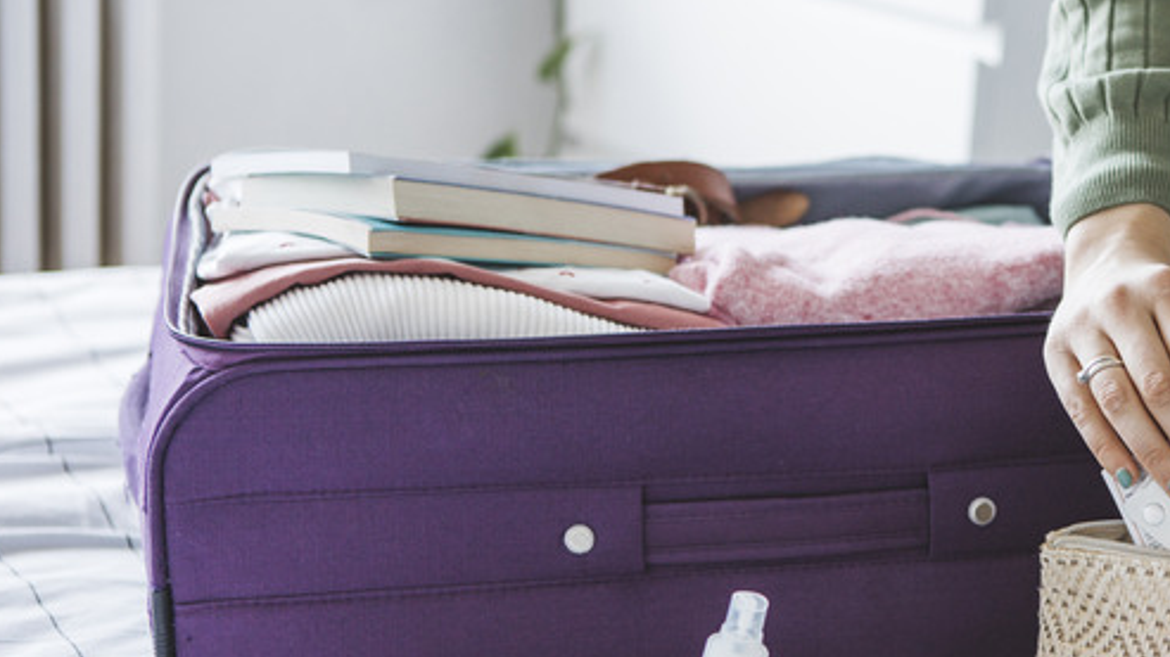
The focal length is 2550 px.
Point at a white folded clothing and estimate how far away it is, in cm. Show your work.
Location: (411, 311)
Edge pixels: (245, 316), (639, 330)
Span in pixels = sqrt((639 - 245)^2 + (330 - 316)^2) = 394 px
True span ≈ 19.4 cm
Depth = focal length * true span / span in pixels = 2550 * 19.4 / 394 = 125.6 cm
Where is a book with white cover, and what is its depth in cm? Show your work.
Location: (435, 171)
Edge pixels: (217, 157), (677, 195)
Span in pixels = sqrt((677 - 217)^2 + (195 - 157)^2) = 462 px
True span ≈ 24.5 cm
Depth = focal length * true span / span in pixels = 2550 * 24.5 / 462 = 135.2 cm
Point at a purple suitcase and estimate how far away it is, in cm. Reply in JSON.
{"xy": [634, 449], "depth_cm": 125.0}
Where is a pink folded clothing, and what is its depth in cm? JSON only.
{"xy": [898, 269], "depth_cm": 136.4}
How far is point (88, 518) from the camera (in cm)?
145.1
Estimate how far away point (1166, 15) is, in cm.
132.0
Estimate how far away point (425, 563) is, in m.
1.23
